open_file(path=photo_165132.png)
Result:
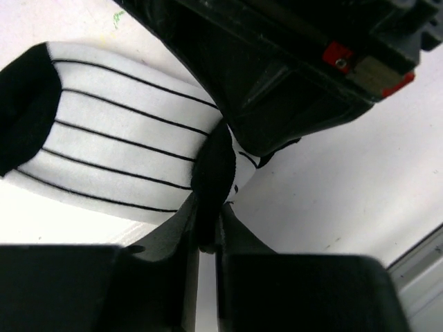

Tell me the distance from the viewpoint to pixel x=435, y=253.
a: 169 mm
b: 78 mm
a
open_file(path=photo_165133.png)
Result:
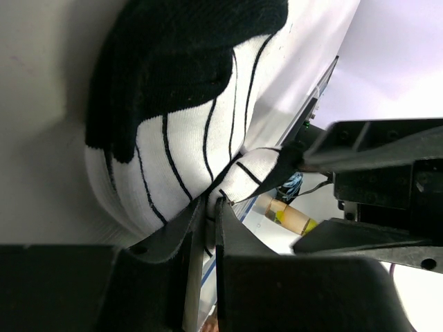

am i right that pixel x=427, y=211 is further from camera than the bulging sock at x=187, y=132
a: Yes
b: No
a
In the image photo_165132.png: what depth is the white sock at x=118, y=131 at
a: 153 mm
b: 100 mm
a
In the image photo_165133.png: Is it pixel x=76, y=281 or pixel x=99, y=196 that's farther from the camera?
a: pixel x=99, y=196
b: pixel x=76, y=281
a
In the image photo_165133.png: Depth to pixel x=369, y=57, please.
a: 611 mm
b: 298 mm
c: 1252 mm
a
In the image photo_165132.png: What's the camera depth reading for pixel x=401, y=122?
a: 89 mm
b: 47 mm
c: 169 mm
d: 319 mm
c
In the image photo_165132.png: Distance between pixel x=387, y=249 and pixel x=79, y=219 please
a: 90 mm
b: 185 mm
b
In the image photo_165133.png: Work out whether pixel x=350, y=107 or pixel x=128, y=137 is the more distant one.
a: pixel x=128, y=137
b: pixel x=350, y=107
b
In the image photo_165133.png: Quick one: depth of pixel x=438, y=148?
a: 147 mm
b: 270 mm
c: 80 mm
a
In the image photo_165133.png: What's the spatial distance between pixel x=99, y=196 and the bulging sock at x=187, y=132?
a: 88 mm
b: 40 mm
b
